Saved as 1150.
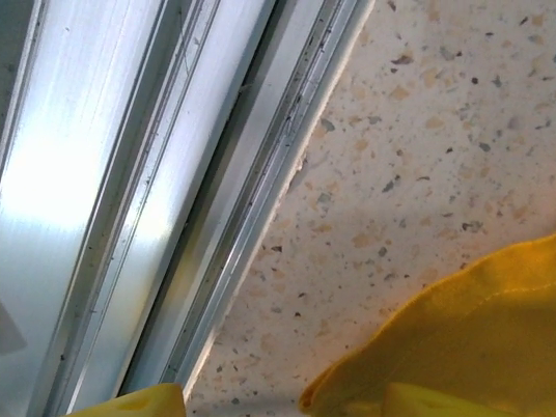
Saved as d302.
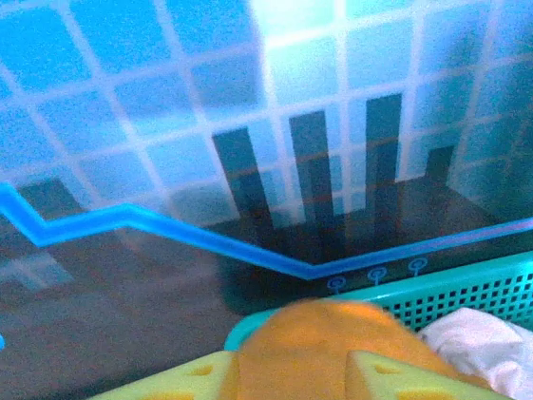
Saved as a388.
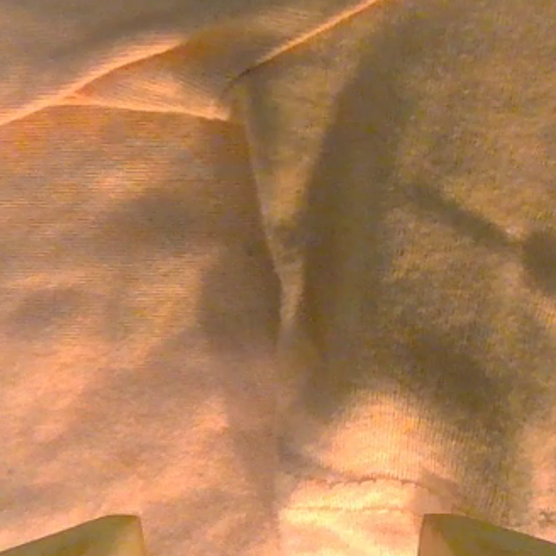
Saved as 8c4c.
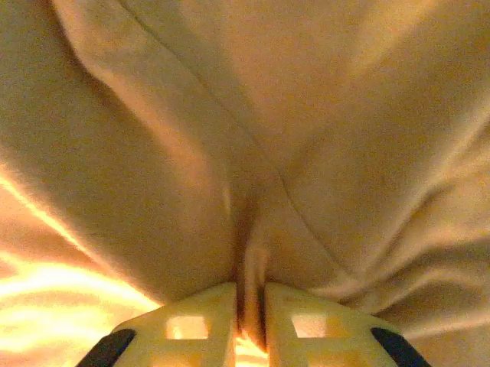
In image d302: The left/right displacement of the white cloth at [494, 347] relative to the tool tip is 19 cm right.
